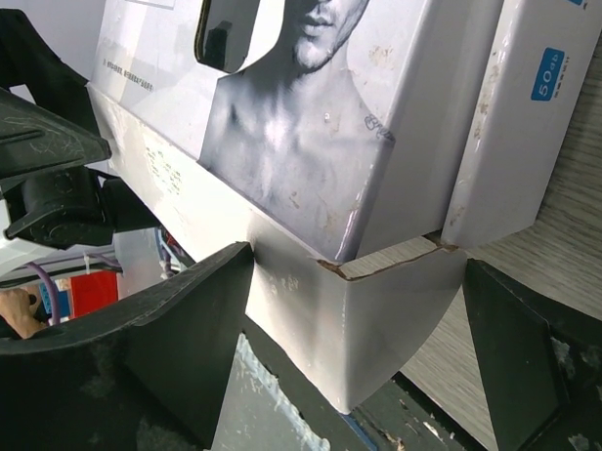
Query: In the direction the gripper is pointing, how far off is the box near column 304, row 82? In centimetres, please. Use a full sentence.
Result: Only counting the approach direction, the box near column 304, row 82 is forward of the fingertip plane by 2.9 cm.
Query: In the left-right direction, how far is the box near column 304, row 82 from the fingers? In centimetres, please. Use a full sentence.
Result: To line the gripper up with the box near column 304, row 82, it needs to move 1.4 cm to the left.
